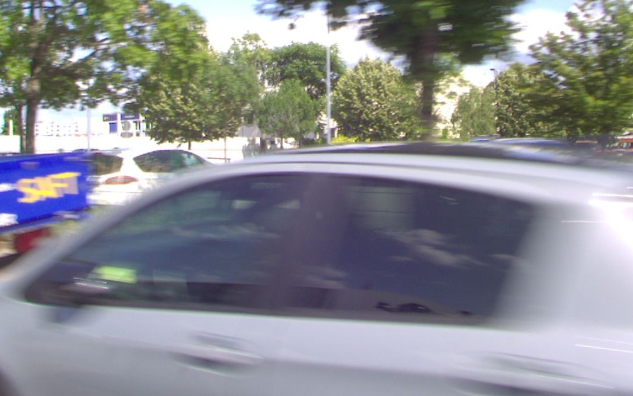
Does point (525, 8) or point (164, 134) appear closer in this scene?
point (525, 8)

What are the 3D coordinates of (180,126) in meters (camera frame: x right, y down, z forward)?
(-7.46, -3.75, 33.67)

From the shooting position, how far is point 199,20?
1296 cm

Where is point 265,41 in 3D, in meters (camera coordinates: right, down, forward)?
(-4.58, -13.45, 55.42)

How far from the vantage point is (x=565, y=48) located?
2144 centimetres

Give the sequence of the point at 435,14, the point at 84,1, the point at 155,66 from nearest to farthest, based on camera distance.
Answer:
the point at 435,14
the point at 84,1
the point at 155,66

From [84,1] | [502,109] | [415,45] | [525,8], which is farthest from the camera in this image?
[502,109]

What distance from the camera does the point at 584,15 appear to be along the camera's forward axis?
22.0 meters

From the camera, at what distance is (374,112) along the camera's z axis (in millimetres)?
43666

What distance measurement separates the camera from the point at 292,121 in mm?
51016

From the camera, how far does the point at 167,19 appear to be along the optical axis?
14.2 m

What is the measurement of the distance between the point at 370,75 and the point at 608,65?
77.5 ft

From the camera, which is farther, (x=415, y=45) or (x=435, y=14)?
(x=415, y=45)

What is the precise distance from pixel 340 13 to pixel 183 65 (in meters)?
5.82

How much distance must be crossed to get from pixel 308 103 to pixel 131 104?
3671 centimetres

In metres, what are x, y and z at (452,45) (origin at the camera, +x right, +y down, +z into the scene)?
(1.86, -2.01, 8.63)

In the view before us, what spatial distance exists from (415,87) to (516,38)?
4.90 feet

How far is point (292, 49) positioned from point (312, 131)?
297 inches

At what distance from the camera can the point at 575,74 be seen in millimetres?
20959

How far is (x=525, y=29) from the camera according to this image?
8.65 meters

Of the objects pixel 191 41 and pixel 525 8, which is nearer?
pixel 525 8

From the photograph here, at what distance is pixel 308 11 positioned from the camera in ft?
29.8

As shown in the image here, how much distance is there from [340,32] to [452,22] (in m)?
1.55
